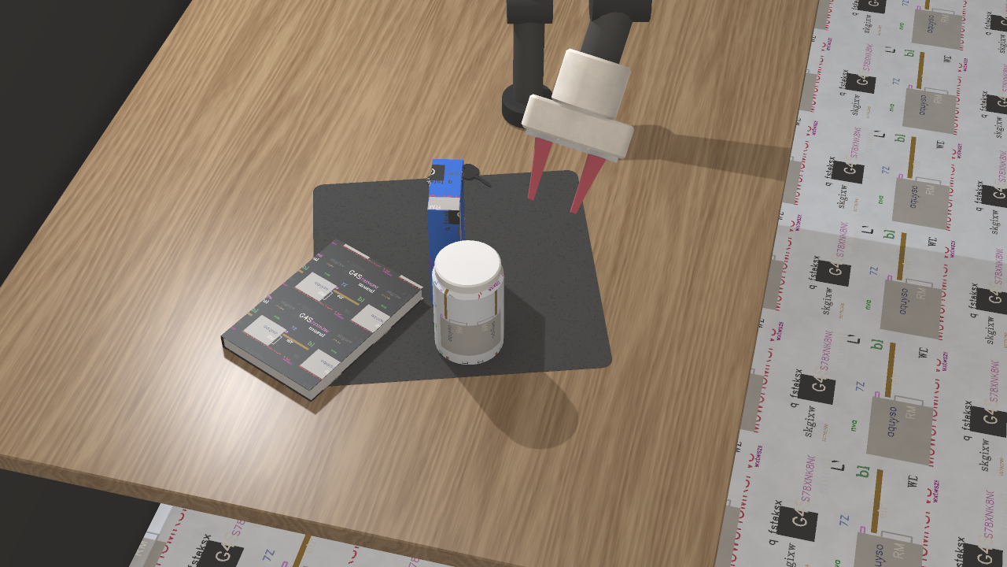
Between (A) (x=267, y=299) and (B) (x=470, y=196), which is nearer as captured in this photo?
(A) (x=267, y=299)

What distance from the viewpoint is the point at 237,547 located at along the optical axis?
2703 millimetres

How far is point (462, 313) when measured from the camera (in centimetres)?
185.0

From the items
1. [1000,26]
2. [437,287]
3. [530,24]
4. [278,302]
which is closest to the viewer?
[437,287]

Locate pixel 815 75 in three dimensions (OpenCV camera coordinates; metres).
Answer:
(0.738, -0.493, 3.639)

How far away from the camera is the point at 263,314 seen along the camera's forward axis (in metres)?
1.953

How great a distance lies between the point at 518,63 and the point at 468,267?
45.1 centimetres

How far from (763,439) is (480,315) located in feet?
3.839

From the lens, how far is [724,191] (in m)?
2.150

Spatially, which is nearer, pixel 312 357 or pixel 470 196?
pixel 312 357

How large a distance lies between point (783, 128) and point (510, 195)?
42.5cm

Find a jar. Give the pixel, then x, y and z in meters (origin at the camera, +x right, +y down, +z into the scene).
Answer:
(468, 302), at (-0.042, 0.023, 1.835)

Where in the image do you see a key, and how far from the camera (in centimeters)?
(473, 173), 216.9 centimeters

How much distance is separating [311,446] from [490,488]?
0.223 meters

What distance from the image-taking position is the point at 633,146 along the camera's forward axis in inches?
87.29

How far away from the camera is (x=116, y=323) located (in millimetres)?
1972

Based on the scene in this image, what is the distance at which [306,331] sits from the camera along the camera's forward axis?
6.342ft

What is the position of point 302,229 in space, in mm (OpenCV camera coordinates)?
(-274, -73, 2094)

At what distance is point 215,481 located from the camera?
1.797 metres
